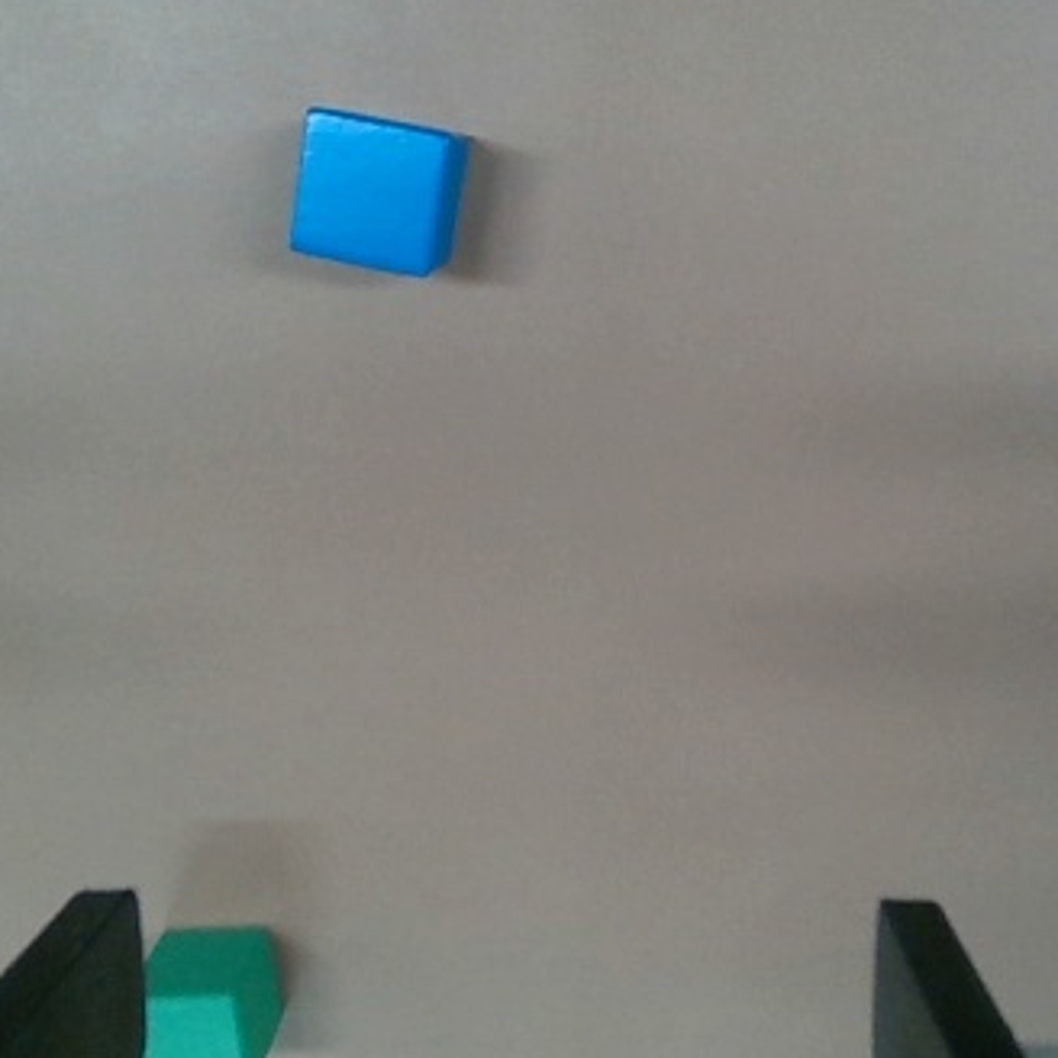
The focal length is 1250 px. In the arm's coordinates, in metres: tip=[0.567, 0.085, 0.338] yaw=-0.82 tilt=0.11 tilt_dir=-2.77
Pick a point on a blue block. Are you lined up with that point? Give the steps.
Blue block: at (379, 182)
Going straight down, the gripper lands at: (604, 440)
Offset right in the picture ~ -0.074 m
Offset up in the picture ~ 0.100 m
Picture right, in the arm's axes = (cos(yaw), sin(yaw)) = (cos(-0.82), sin(-0.82)) = (0.682, -0.731)
Picture up, in the arm's axes = (-sin(yaw), cos(yaw)) = (0.731, 0.682)
Move = offset right * picture right + offset up * picture up = -0.074 * (0.682, -0.731) + 0.100 * (0.731, 0.682) = (0.023, 0.122) m
Goal = tip + move = (0.567, 0.085) + (0.023, 0.122) = (0.590, 0.207) m
Distance to move = sqrt(0.023**2 + 0.122**2) = 0.124 m
Lined up (within 0.02 m)? 0.124 >= 0.02, so no
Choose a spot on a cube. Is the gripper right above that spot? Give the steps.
Cube: at (214, 978)
Going straight down, the gripper lands at: (604, 440)
Offset right in the picture ~ -0.165 m
Offset up in the picture ~ -0.224 m
Picture right, in the arm's axes = (cos(yaw), sin(yaw)) = (cos(-0.82), sin(-0.82)) = (0.682, -0.731)
Picture up, in the arm's axes = (-sin(yaw), cos(yaw)) = (0.731, 0.682)
Move = offset right * picture right + offset up * picture up = -0.165 * (0.682, -0.731) + (-0.224) * (0.731, 0.682) = (-0.276, -0.032) m
Goal = tip + move = (0.567, 0.085) + (-0.276, -0.032) = (0.291, 0.053) m
Distance to move = sqrt((-0.276)**2 + (-0.032)**2) = 0.278 m
Lined up (within 0.02 m)? 0.278 >= 0.02, so no
